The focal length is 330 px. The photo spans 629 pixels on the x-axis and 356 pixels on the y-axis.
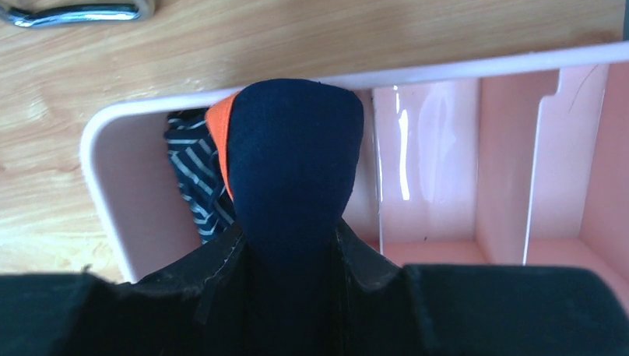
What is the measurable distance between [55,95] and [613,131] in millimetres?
340

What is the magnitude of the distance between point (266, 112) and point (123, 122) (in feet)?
0.24

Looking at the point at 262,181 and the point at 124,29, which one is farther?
the point at 124,29

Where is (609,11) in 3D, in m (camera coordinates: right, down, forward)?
(0.144, -0.081, 0.164)

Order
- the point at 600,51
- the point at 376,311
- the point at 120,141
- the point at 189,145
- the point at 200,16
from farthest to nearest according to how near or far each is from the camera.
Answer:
1. the point at 200,16
2. the point at 189,145
3. the point at 120,141
4. the point at 600,51
5. the point at 376,311

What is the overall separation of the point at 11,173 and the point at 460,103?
12.88 inches

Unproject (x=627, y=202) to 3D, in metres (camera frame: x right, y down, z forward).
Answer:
(0.165, 0.013, 0.178)

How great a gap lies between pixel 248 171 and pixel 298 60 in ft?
0.37

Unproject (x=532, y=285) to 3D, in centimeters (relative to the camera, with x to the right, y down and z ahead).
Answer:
(2.1, 1.1, 3.3)

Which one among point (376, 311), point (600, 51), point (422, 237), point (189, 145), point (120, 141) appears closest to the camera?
point (376, 311)

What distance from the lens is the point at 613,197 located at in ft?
0.60

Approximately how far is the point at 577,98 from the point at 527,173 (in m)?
0.06

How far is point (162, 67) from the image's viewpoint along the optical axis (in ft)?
0.67

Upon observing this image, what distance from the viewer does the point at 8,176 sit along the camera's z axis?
254mm

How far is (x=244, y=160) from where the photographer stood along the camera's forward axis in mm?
103

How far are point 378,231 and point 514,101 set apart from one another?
109mm

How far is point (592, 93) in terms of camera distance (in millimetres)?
177

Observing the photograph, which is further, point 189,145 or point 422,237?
point 422,237

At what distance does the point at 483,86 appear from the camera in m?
0.18

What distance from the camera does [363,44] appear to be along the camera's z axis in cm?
18.4

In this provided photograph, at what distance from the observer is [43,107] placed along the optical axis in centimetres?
22.7

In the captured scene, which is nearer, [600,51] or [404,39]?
[600,51]

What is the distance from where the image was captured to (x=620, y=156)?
178mm
